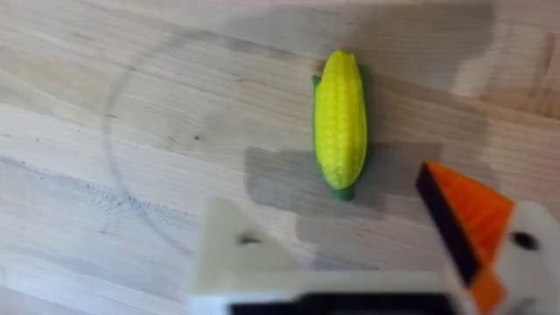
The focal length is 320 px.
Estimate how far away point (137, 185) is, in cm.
25.8
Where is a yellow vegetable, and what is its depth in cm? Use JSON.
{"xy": [341, 123], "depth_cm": 19.0}
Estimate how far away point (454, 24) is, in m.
0.193
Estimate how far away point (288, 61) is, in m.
0.214
